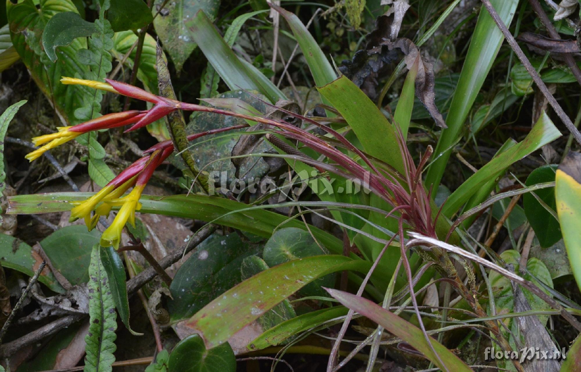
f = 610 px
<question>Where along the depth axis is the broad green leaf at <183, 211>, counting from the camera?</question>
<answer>Approx. 42.4 centimeters</answer>
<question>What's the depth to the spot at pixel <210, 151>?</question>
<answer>Approx. 50.3 centimeters</answer>
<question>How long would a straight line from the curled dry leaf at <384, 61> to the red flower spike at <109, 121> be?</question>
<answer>Approx. 23.3 centimeters</answer>
